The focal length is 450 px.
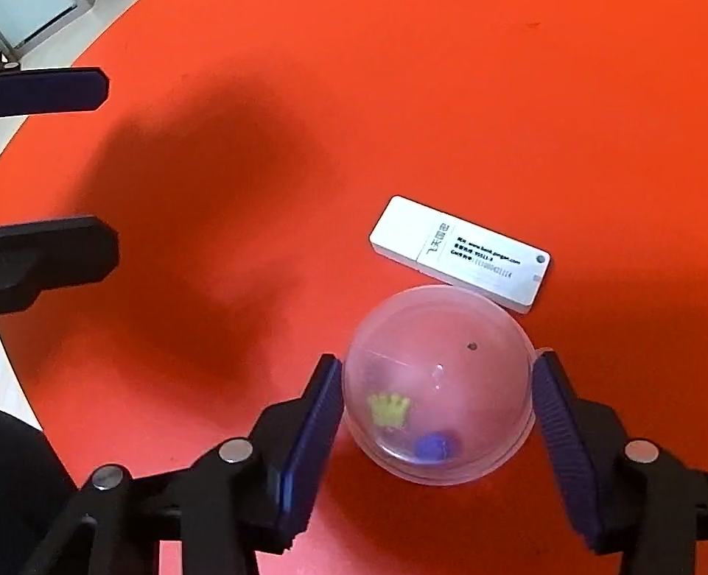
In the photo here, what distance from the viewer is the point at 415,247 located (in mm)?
144

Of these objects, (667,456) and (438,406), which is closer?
(667,456)

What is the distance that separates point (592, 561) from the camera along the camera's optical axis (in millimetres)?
104

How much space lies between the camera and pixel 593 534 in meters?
0.062

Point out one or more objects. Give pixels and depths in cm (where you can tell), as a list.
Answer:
- red table [583,71]: 16.5 cm
- clear capsule [441,384]

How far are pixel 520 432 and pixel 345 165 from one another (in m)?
0.117

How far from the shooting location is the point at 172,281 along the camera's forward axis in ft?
0.570

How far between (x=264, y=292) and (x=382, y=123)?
0.272 feet

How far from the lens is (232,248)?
172 mm

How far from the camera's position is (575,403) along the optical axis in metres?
0.088

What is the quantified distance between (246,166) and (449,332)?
0.116m

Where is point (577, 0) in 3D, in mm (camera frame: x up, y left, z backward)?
(153, -113, -183)

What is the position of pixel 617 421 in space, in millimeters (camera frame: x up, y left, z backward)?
(-30, -54, -81)

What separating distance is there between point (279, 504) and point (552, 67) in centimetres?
19.4

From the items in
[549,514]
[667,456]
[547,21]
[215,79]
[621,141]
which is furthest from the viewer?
[215,79]

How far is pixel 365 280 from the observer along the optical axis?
15.4 cm

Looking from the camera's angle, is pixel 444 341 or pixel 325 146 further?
pixel 325 146

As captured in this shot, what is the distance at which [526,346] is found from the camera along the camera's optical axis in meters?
0.116
